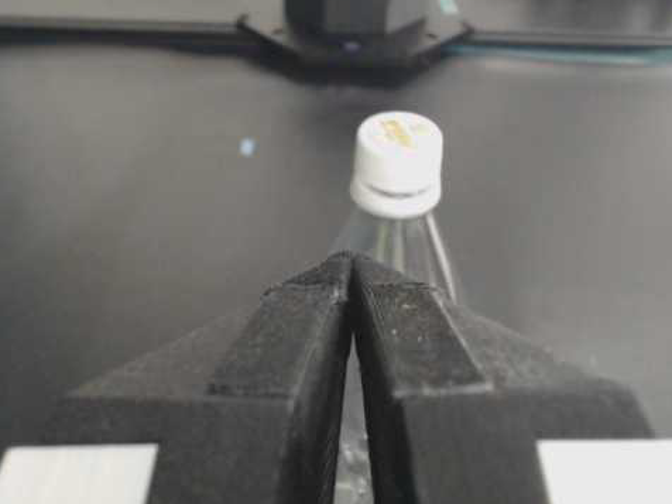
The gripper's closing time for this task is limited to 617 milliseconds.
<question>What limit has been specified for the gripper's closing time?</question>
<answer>617 milliseconds</answer>
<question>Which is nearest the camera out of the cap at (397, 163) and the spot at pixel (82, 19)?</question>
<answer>cap at (397, 163)</answer>
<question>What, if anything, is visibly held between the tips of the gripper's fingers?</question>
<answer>Nothing is visibly held</answer>
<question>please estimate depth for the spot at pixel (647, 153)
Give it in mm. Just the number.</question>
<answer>556</answer>
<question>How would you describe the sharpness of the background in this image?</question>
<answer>Blurry and out of focus</answer>
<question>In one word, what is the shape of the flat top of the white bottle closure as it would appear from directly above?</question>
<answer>Circular</answer>
